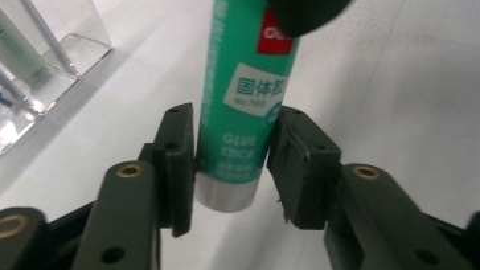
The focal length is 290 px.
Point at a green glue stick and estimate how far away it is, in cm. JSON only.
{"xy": [250, 57], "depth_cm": 8.0}
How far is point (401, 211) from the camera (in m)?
0.061
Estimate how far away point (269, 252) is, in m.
0.139
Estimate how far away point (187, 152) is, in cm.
8.2
